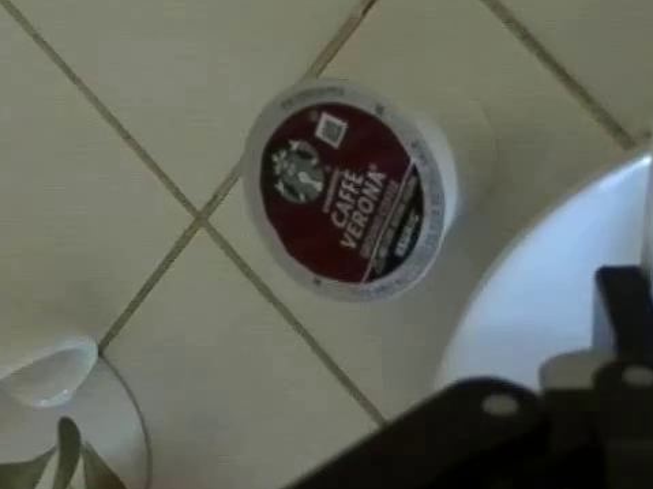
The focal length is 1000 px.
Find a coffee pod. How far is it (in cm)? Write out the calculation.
Position in the image: (368, 161)
Edge pixels: (350, 300), (376, 93)
Span in the image = √((376 − 350)² + (300 − 93)²) = 209 px
True span ≈ 4.8 cm
Depth = focal length × true span / span in the image = 1000 × 4.8 / 209 = 23.0 cm
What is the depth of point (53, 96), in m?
0.309
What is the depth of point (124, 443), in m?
0.320
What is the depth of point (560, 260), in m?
0.222
